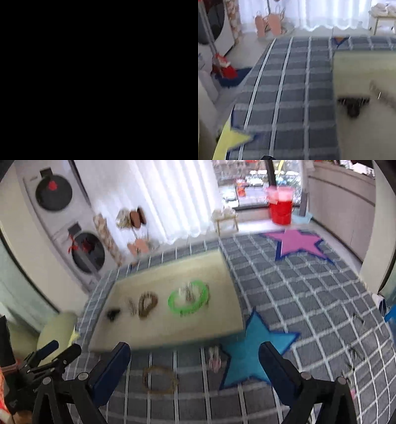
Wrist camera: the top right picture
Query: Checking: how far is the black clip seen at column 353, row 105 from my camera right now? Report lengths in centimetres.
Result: 23.0 centimetres
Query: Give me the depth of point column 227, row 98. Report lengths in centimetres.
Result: 122.2 centimetres
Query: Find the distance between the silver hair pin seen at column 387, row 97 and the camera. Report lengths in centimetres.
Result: 24.4 centimetres
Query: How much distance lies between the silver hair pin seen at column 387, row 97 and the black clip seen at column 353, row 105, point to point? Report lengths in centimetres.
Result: 5.8 centimetres
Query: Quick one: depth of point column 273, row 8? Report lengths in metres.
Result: 1.812 metres
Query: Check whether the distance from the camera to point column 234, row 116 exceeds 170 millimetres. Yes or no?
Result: yes
